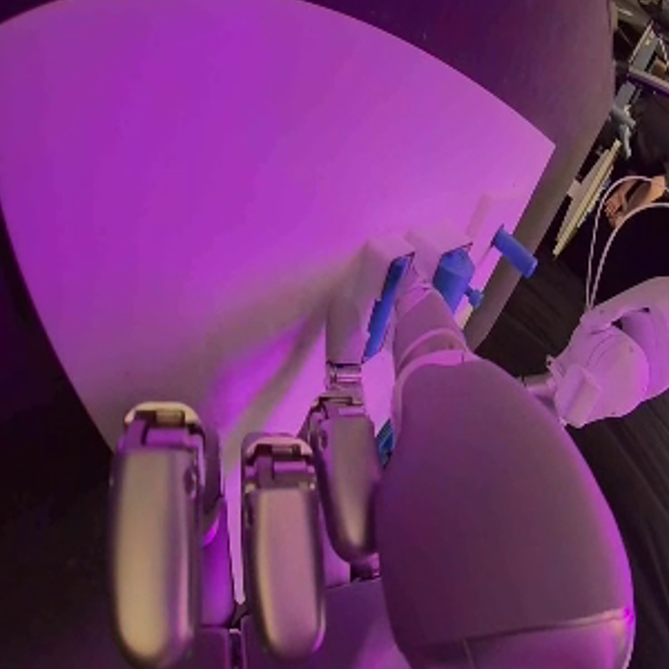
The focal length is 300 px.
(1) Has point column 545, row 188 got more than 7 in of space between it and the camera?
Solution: Yes.
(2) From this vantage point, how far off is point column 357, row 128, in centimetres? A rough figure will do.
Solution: 9
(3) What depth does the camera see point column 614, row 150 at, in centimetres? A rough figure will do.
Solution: 99
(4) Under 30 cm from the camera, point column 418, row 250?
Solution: Yes.
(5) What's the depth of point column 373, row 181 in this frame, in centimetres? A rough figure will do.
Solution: 11
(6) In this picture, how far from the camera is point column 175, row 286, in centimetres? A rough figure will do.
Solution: 8
